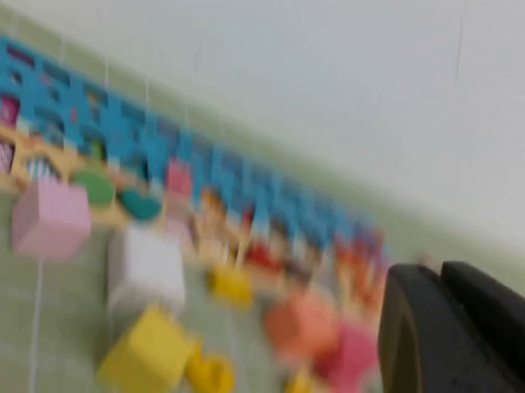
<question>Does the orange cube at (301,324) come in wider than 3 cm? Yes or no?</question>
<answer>Yes</answer>
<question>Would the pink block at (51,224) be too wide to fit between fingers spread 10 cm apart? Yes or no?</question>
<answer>No</answer>
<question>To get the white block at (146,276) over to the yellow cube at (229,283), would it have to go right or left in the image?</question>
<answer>right</answer>
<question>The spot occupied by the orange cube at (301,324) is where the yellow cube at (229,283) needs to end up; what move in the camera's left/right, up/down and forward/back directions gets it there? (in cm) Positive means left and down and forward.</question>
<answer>-4.6, 2.1, -3.3</answer>
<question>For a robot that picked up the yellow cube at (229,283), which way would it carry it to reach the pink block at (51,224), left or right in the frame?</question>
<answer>left</answer>
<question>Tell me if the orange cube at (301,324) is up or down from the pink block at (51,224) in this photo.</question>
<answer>down</answer>
